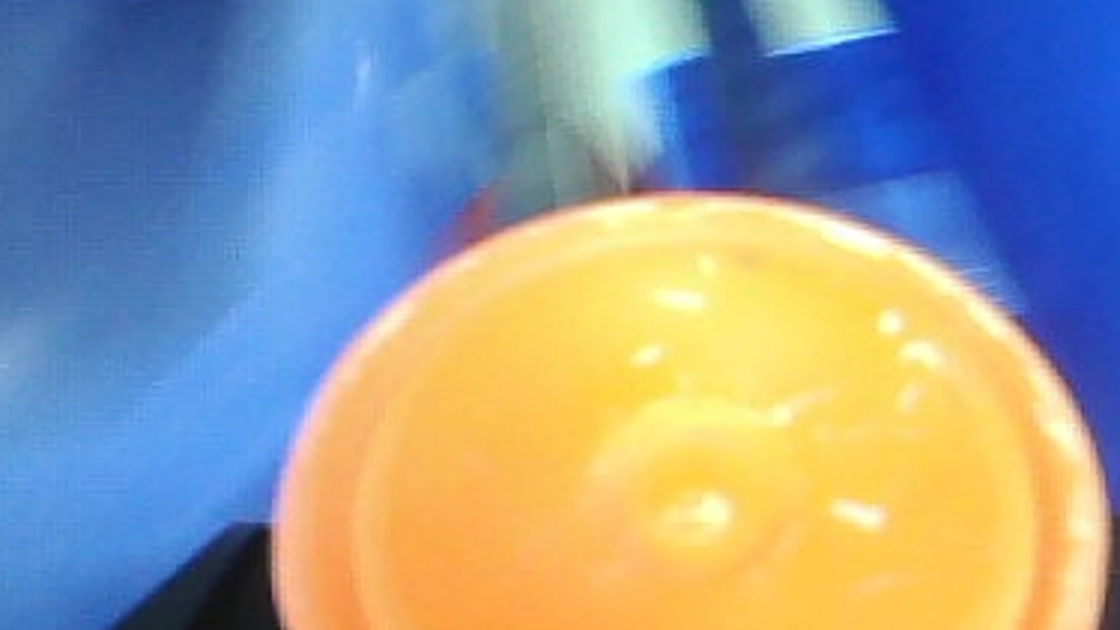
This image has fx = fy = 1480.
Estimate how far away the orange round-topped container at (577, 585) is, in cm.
8.6
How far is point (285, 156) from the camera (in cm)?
18.7
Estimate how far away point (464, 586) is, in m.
0.083
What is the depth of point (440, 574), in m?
0.084
